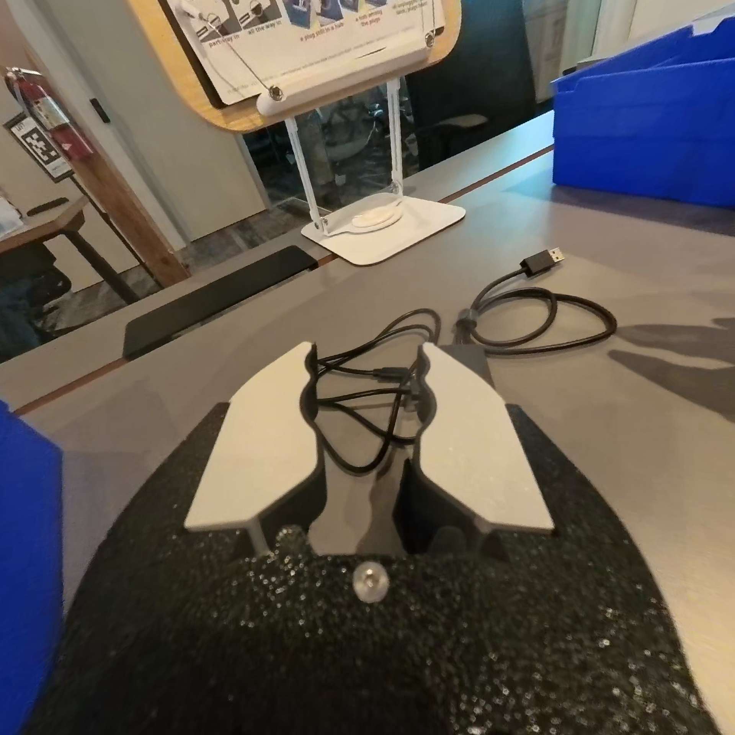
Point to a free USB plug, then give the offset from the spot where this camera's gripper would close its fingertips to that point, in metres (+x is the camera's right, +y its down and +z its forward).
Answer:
(544, 258), offset (0.152, -0.084, 0.121)

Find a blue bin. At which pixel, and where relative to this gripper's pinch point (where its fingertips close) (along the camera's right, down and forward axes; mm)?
(644, 140), offset (260, -205, 146)

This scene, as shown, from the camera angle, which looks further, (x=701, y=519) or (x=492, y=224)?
(x=492, y=224)

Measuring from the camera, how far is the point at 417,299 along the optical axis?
11.47 inches

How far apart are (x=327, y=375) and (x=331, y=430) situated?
0.054 meters

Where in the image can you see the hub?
(473, 361)

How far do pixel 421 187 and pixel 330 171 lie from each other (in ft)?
9.653

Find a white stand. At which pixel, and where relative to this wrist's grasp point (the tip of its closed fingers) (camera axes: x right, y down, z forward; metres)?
[382,222], offset (0.020, -0.191, 0.281)

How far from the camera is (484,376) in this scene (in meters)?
0.194

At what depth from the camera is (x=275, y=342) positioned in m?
0.298

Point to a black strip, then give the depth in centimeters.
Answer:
(215, 295), 40.9 centimeters

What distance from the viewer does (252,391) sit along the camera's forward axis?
0.097 metres

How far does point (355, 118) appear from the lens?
2778 mm

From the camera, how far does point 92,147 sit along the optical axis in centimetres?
164.6

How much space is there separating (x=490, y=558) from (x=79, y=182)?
115.94 inches

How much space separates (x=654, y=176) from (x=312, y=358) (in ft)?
1.297

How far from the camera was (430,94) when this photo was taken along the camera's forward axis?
0.984 meters

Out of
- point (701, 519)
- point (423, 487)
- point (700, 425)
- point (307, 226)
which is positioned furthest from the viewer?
point (307, 226)

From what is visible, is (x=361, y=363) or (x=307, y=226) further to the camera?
(x=307, y=226)

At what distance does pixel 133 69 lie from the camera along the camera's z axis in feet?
8.151

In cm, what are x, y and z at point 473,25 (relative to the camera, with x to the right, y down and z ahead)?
(32.9, -105.7, 95.4)

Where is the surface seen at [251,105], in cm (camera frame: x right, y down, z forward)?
(-11.3, -25.4, 30.0)
